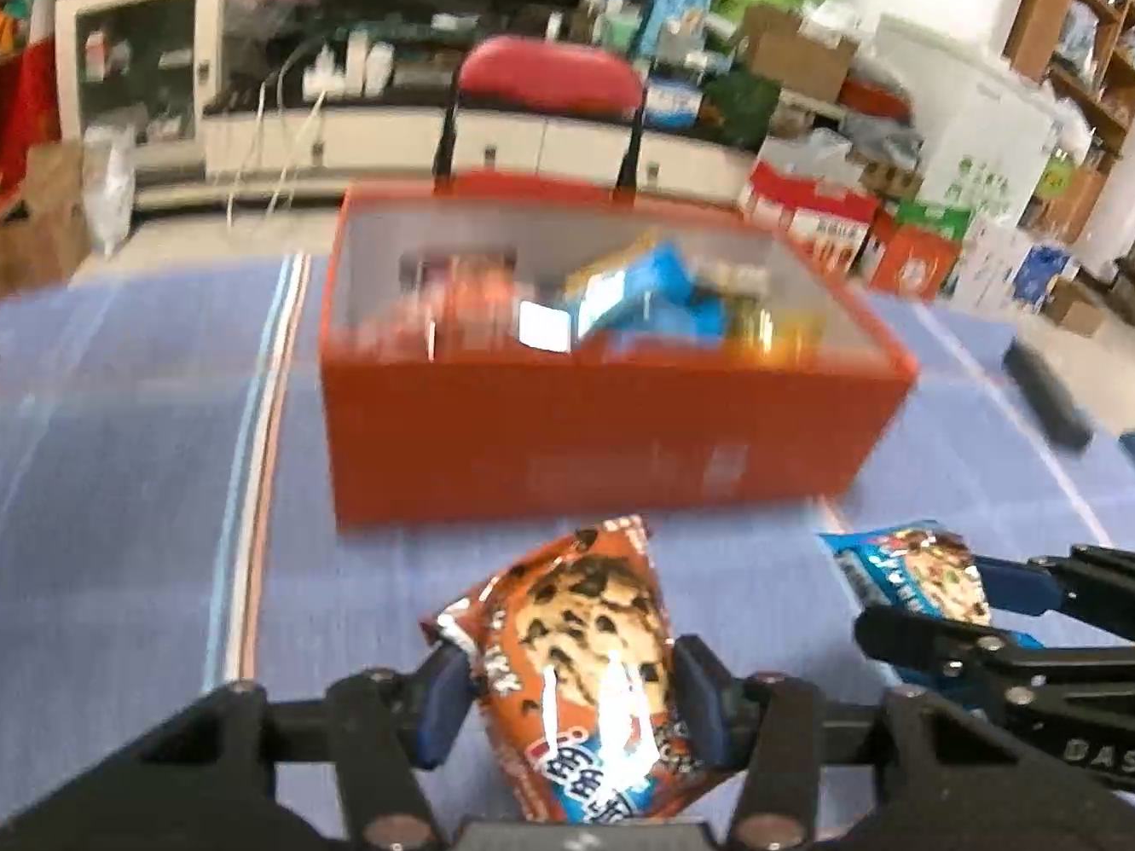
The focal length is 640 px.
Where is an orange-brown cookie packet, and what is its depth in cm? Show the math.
Pixel: (564, 640)
Edges: (482, 709), (671, 659)
Span in the image = sqrt((671 - 482)**2 + (709 - 659)**2) = 196 px
Physical span ~ 4.4 cm
Depth = focal length * physical span / span in the image = 640 * 4.4 / 196 = 14.4 cm
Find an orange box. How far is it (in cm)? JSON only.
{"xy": [503, 432], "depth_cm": 25.9}
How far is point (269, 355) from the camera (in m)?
0.359
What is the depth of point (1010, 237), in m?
1.682
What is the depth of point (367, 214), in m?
0.328
